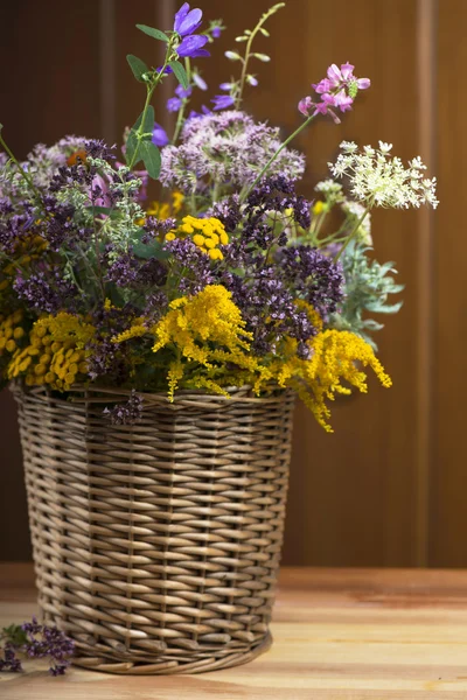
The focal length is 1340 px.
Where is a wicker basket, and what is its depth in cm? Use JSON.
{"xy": [157, 525], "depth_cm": 102.2}
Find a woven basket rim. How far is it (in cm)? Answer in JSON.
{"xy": [152, 397], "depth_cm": 99.6}
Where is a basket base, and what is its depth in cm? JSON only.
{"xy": [173, 665], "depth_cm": 104.3}
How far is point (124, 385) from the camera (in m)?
1.01
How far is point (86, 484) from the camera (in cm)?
103.3
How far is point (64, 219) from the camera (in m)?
0.98
